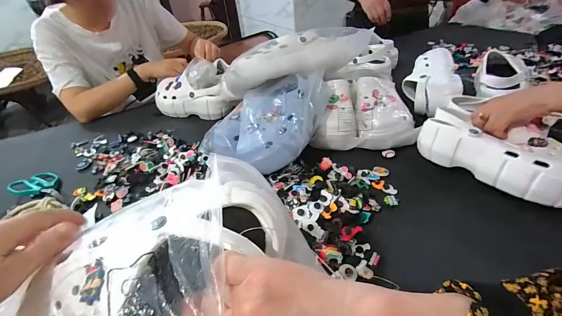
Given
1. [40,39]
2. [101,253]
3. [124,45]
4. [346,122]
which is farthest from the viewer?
[124,45]

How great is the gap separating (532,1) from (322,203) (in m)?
1.513

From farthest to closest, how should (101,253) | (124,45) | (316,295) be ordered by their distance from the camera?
(124,45), (101,253), (316,295)

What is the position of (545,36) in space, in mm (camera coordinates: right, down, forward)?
(923, -423, 1012)

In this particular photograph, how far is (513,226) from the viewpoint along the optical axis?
0.438 metres

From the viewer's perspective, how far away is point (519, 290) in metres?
0.173

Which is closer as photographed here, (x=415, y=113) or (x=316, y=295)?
(x=316, y=295)

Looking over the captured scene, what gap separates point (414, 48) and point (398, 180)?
1.001m

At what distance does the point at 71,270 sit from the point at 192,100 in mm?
613

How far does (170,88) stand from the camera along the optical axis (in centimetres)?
84.5

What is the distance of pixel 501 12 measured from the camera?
1.335 metres

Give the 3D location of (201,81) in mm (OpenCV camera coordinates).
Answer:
(-214, -208, 785)

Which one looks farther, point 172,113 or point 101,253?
point 172,113

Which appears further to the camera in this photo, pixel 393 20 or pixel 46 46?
pixel 393 20

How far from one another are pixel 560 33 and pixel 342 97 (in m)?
0.909

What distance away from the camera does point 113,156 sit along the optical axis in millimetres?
709

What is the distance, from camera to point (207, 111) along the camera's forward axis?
798 mm

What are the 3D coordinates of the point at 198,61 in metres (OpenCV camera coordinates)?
(-0.231, -0.269, 0.811)

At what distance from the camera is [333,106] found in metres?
0.642

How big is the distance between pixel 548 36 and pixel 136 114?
1.418 m

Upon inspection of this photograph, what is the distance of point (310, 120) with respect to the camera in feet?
1.914

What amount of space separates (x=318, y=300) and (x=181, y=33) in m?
1.210

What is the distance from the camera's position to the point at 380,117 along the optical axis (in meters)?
0.599
